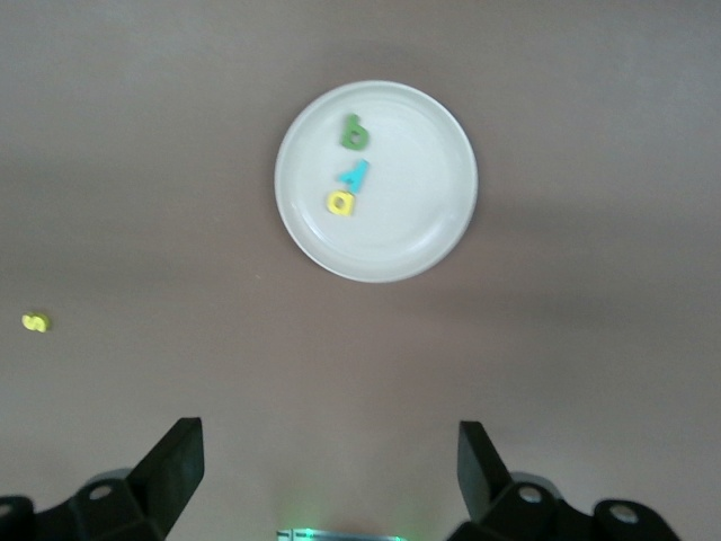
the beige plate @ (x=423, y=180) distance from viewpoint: 18in
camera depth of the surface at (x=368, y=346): 21in
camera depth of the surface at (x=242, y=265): 19in
